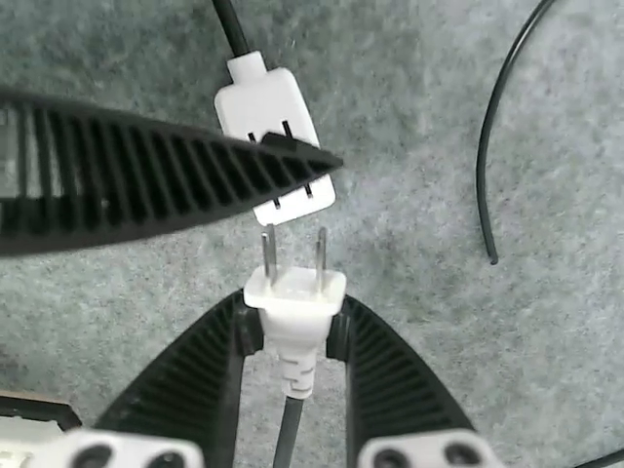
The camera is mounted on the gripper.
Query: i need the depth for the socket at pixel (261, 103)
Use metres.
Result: It's 0.151 metres away.
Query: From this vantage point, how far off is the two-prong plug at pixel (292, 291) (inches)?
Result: Looks like 4.9 inches.
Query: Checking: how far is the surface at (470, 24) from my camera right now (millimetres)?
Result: It's 160 millimetres away.
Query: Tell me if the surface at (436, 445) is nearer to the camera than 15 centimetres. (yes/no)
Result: Yes.
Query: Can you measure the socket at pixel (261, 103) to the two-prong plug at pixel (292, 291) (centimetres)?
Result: Just about 6.7 centimetres.
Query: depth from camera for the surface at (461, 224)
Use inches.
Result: Its depth is about 7.4 inches.
